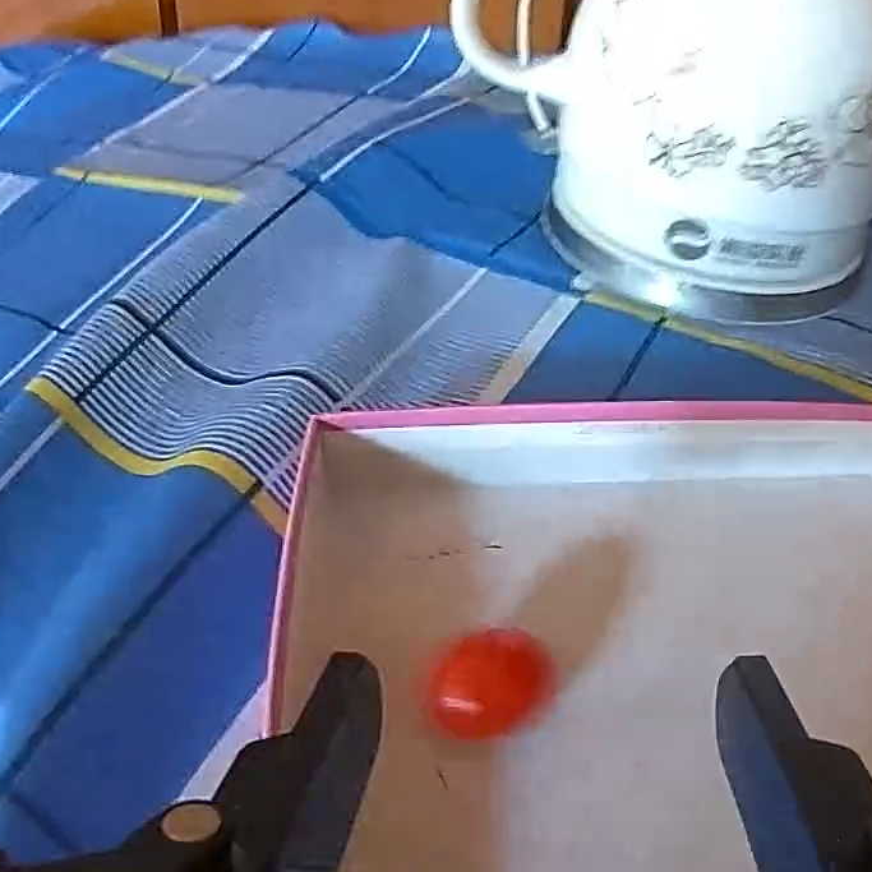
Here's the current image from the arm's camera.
If the white kettle at (739,84) must end up exactly halfway across the photo, which way does it travel, right or left?
left
Judging sizes from this photo as if everything were the same distance away, would you overestimate or underestimate the size of the white kettle at (739,84) relative to the red tomato at (490,678)?
underestimate
Drawing a vertical line through the white kettle at (739,84), how many of the red tomato at (490,678) and the white kettle at (739,84) lie strictly to its left in the picture: one or none?
one
